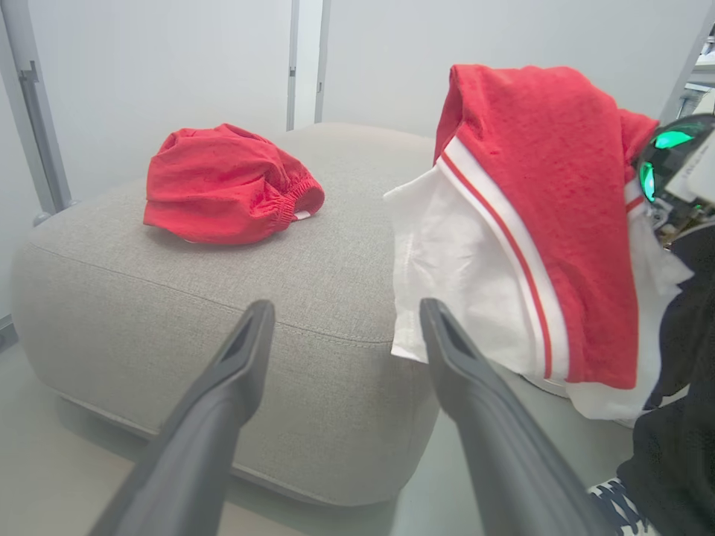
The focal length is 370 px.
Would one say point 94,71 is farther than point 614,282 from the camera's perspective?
Yes

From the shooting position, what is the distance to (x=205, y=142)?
1.204 ft

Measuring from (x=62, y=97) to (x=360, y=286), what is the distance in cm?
68.9

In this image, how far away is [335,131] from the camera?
0.938 metres

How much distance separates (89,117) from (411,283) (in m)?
0.798

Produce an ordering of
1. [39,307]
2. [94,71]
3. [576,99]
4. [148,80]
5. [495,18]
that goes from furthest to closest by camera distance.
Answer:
1. [495,18]
2. [148,80]
3. [94,71]
4. [39,307]
5. [576,99]

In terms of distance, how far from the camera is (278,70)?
138.4cm

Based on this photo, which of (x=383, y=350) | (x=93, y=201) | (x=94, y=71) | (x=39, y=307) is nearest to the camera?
(x=383, y=350)

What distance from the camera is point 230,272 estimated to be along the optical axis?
36.7cm

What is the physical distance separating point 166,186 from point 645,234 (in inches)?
15.76

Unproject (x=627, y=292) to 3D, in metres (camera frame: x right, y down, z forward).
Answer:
(0.134, 0.012, 0.179)

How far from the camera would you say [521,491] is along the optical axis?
2.07 inches

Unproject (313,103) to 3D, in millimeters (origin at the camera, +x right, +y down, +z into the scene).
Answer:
(-180, -670, 1450)

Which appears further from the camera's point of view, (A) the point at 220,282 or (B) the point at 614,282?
(A) the point at 220,282

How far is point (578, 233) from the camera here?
182 millimetres

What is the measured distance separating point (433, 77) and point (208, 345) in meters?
1.152

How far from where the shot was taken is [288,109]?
1560 millimetres

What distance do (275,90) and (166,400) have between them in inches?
52.10

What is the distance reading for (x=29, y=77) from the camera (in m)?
0.563

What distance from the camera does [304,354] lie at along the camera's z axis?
333mm

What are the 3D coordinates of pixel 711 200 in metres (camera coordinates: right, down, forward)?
(0.142, -0.027, 0.141)

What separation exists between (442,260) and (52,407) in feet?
2.239

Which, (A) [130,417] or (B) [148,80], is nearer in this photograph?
(A) [130,417]
